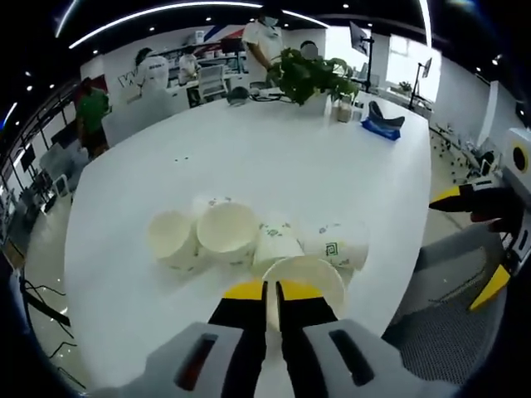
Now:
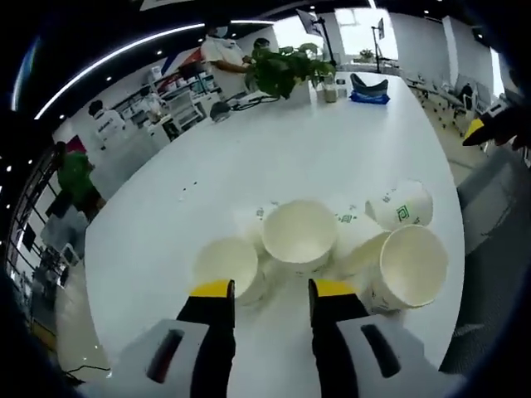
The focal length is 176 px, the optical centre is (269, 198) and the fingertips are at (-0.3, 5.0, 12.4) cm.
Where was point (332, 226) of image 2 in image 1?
[251, 234]
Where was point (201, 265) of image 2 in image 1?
[152, 228]
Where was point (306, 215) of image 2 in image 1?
[238, 218]
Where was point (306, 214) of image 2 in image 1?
[238, 216]
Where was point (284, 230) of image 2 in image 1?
[216, 223]
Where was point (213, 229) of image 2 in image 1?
[183, 202]
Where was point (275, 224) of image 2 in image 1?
[211, 215]
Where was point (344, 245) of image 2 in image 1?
[261, 253]
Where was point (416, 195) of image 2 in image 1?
[355, 238]
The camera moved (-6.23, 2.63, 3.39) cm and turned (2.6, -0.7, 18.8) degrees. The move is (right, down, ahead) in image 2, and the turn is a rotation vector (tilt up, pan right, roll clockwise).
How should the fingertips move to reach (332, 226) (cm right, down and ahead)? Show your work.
Match in image 1: (251, 234)
Lens distortion: small
Without the rotation = (251, 234) rotated by (-2.6, 0.7, -18.8) degrees = (267, 246)
Parallax in x = 267 - 332 = -65 px
Pixels from centre = 267 - 269 = -2 px
Depth = (focal length * move right - pixels from centre * move ahead) / parallax = (176 * (-6.23) - (-2) * 3.39) / (-65) = (-1096.48 - (-6.78)) / (-65) = -1089.7 / (-65) = 16.8 cm
Right of the camera ~ 6.3 cm
Down from the camera ~ 2.8 cm
From the fingertips = (right, down, depth) - fingertips = (6.3, 2.8, 16.8) - (-0.3, 5.0, 12.4) = (6.6, -2.2, 4.4) cm
Between the fingers? no
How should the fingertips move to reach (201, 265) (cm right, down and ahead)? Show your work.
Match in image 1: (152, 228)
Lens distortion: too large to triangulate
Estimated depth ~ 16.1 cm
Right of the camera ~ -7.0 cm
Down from the camera ~ 6.9 cm
From the fingertips = (right, down, depth) - fingertips = (-7.0, 6.9, 16.1) - (-0.3, 5.0, 12.4) = (-6.7, 1.9, 3.7) cm
Between the fingers? no
